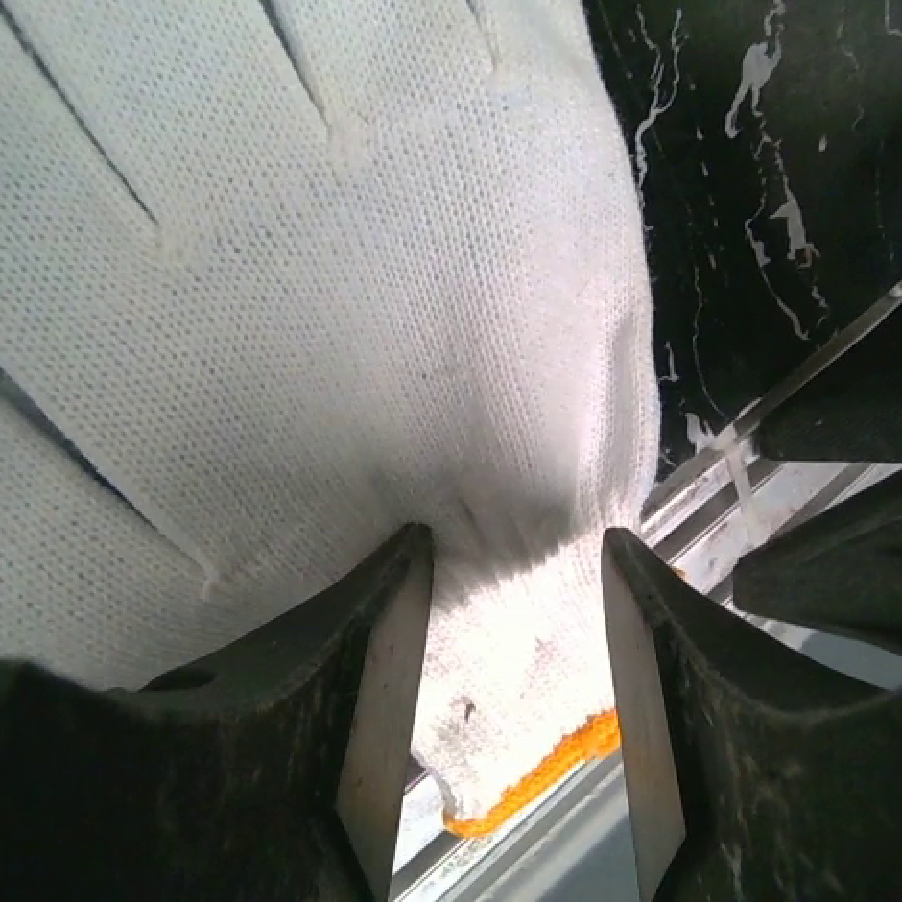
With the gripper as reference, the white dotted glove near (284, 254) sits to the left.
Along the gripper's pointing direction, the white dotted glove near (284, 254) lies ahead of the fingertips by 1 cm.
